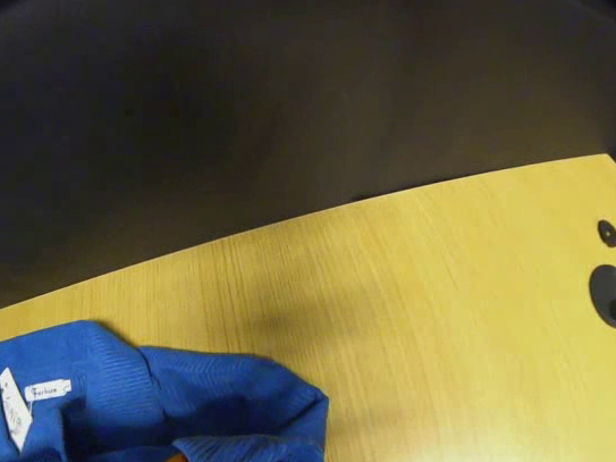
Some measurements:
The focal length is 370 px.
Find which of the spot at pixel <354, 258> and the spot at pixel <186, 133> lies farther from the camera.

the spot at pixel <354, 258>

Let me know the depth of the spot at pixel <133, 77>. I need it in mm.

126 millimeters

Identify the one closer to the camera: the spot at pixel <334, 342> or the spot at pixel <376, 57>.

the spot at pixel <376, 57>

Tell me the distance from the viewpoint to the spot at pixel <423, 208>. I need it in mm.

272 millimeters

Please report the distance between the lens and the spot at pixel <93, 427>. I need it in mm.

173 millimeters

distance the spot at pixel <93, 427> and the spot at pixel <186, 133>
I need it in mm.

219 millimeters

